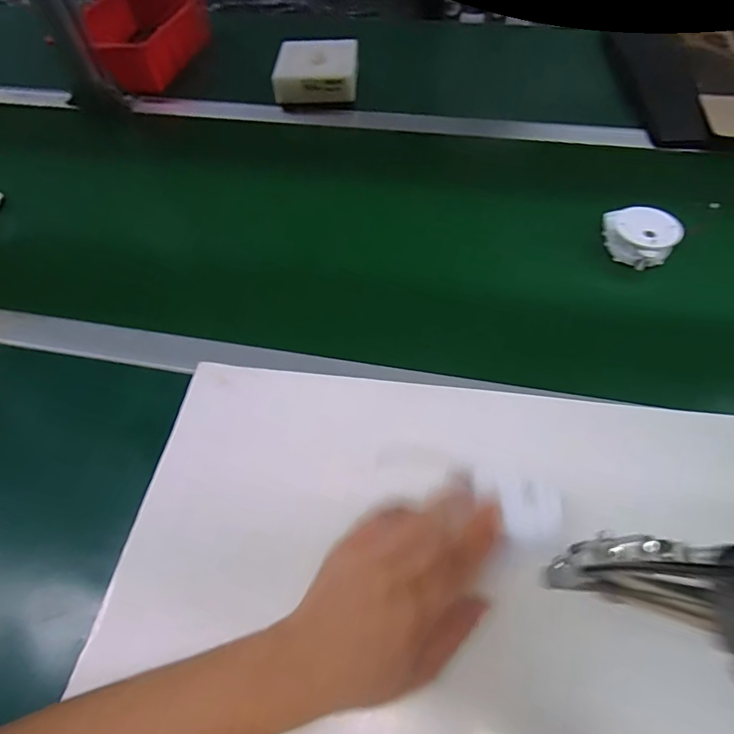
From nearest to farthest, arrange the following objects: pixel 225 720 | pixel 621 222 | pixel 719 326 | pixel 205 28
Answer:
pixel 225 720 → pixel 621 222 → pixel 719 326 → pixel 205 28

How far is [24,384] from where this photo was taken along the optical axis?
0.454 metres

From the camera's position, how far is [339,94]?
709 mm

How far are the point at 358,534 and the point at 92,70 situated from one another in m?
0.792

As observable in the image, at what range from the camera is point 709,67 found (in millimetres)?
671

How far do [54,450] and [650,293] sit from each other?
76.8 centimetres

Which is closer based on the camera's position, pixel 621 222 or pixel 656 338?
pixel 621 222

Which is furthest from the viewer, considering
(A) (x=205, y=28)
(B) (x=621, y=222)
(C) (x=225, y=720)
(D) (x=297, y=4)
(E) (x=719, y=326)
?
(D) (x=297, y=4)

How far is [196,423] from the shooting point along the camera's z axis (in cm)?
43.0

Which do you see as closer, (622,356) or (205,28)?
(622,356)

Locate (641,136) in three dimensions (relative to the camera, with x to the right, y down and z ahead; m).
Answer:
(0.373, -0.314, 0.650)

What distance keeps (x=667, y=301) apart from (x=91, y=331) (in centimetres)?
74.2

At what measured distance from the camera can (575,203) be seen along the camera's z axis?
0.729m

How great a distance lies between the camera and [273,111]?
73.5 cm

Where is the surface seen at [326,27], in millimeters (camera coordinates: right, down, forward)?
(-157, -1309, 1838)

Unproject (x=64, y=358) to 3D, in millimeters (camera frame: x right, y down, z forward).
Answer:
(-293, -9, 463)

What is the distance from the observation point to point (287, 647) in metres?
0.293

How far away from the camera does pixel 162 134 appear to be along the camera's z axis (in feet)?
2.490

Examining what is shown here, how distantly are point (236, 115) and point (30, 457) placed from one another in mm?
574

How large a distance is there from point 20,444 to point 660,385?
2.551 feet

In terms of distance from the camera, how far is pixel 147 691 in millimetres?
281

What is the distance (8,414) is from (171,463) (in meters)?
0.172

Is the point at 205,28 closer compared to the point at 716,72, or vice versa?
the point at 716,72
